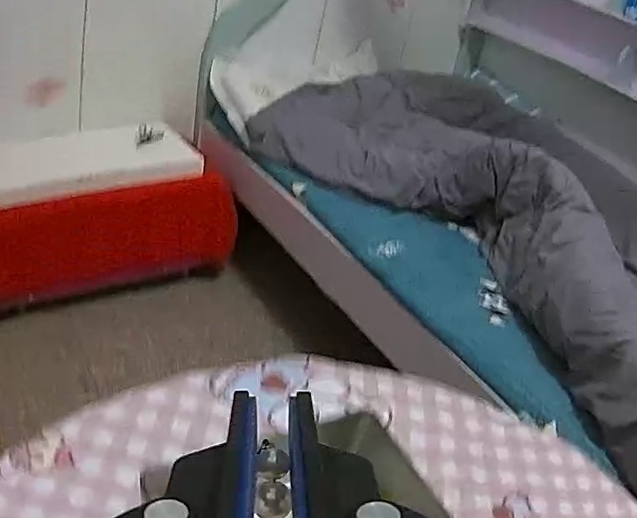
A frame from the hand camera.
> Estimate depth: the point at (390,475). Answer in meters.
0.29 metres
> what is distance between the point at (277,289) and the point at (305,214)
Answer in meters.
0.45 metres
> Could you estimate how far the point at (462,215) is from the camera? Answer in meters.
1.29 metres
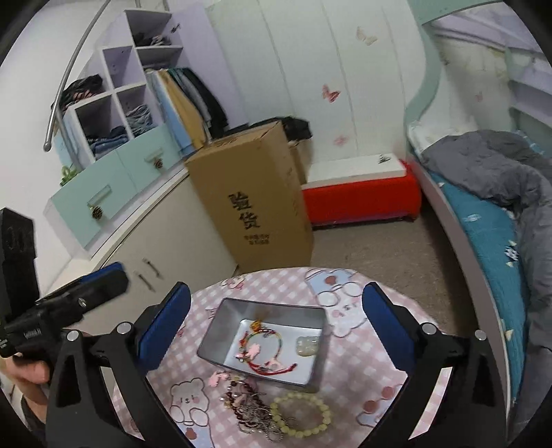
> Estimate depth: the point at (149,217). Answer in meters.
0.78 metres
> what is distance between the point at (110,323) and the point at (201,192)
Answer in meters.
0.75 metres
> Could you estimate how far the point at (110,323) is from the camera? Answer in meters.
0.52 metres
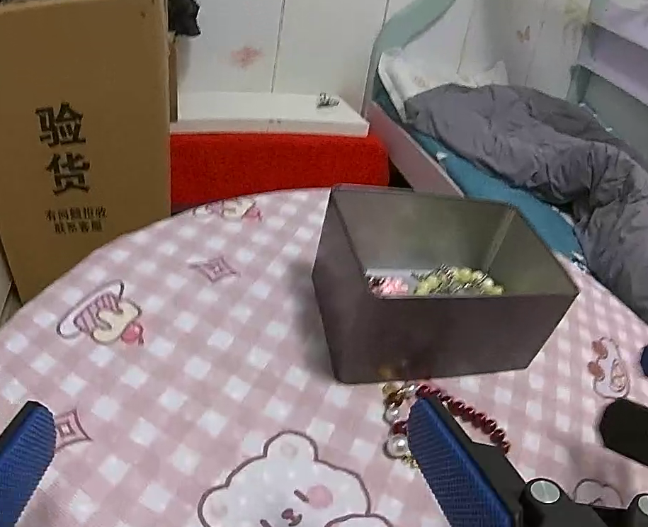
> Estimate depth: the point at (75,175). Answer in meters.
0.84 metres
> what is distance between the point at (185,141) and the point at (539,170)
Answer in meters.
1.04 metres
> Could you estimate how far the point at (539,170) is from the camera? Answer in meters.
1.14 metres
